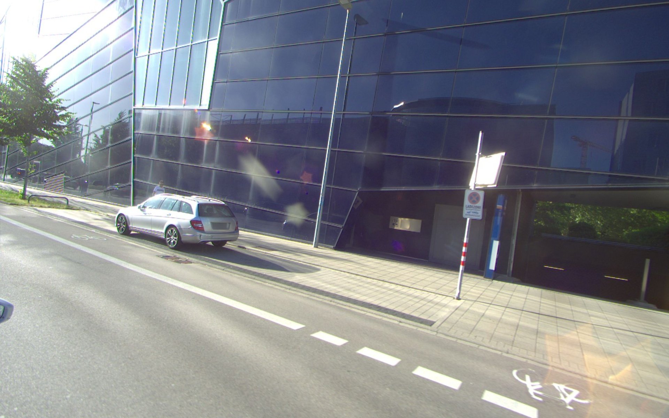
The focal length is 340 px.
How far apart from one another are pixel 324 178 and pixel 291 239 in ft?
9.45

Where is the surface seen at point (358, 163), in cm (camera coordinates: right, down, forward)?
(82, -192, 1243)

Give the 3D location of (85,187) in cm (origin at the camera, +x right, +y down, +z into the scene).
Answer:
(-1716, -205, 2359)

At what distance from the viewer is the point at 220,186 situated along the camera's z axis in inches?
642

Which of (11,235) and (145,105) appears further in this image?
(145,105)

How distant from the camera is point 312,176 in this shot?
44.5 ft

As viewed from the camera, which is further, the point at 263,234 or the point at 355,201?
the point at 263,234

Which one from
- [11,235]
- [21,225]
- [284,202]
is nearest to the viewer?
[11,235]

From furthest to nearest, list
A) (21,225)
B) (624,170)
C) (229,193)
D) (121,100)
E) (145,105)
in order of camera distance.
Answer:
(121,100), (145,105), (229,193), (21,225), (624,170)

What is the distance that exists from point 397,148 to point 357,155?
1.53 m

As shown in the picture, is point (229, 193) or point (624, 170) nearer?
point (624, 170)

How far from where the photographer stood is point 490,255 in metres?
10.3

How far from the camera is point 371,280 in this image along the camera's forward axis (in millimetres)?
8414

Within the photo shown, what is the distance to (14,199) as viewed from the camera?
1628 cm

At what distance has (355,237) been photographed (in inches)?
574

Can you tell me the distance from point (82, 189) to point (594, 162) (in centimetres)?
2842

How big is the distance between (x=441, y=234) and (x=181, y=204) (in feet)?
29.1

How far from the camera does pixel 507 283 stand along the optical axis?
390 inches

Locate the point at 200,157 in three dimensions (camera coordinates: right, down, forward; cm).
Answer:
(-679, -294, 1719)

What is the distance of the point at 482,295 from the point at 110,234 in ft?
35.1

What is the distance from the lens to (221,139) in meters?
16.3

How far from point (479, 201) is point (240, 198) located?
1103 centimetres

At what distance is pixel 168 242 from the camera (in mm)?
9982
